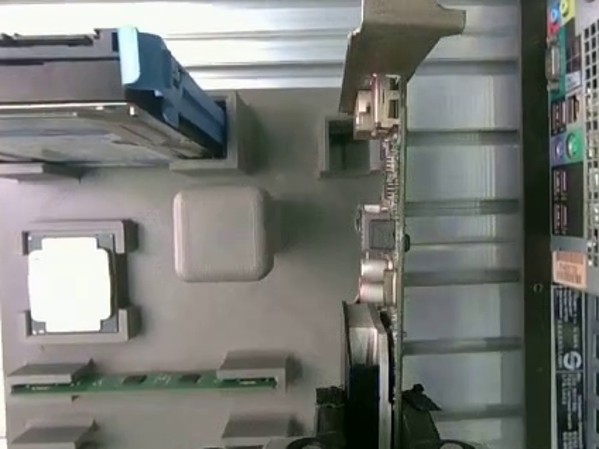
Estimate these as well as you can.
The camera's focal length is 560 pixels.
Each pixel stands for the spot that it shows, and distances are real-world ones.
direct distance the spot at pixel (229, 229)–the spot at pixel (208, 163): 10.9 cm
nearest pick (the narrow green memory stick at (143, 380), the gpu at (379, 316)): the gpu
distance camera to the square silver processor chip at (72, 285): 30.1 cm
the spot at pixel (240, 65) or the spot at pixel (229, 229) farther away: the spot at pixel (240, 65)
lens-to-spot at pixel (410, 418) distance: 13.1 cm
